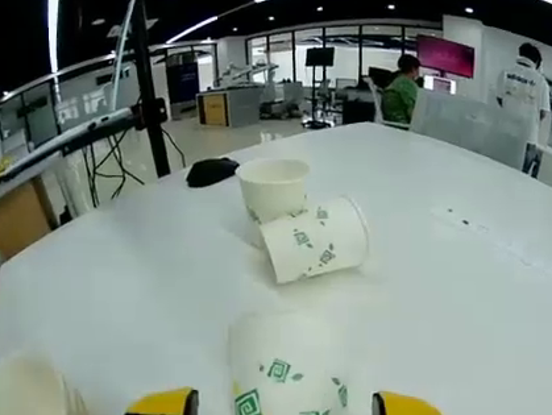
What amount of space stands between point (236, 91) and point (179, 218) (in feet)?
15.27

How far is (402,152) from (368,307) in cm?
54.8

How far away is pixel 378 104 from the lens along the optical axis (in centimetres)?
177.5

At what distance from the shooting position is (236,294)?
9.29 inches

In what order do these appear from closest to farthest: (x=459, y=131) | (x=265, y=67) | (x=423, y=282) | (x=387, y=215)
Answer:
(x=423, y=282)
(x=387, y=215)
(x=459, y=131)
(x=265, y=67)

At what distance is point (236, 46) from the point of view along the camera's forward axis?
539.4cm

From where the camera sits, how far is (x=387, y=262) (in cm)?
26.6

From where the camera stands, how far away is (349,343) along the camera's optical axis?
183 mm

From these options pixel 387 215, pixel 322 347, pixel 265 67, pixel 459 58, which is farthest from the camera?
pixel 265 67

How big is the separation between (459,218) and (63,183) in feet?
6.13

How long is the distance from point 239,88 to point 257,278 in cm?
484.8

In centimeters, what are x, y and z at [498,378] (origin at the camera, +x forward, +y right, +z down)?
(13.0, 17.5, 12.2)

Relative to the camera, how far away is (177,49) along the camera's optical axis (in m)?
5.19

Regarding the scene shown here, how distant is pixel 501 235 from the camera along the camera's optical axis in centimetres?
30.9

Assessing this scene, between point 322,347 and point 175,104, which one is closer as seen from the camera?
point 322,347

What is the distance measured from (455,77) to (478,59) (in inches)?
72.15

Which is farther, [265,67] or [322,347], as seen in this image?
[265,67]

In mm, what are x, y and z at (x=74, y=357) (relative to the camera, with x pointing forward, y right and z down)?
(167, -180, 120)

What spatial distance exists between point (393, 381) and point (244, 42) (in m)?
6.63

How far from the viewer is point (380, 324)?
0.20m

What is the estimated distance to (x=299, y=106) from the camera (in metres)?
4.94

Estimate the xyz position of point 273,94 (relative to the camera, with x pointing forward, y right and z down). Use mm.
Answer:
(4933, -58, -2164)

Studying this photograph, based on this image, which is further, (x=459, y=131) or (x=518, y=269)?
(x=459, y=131)
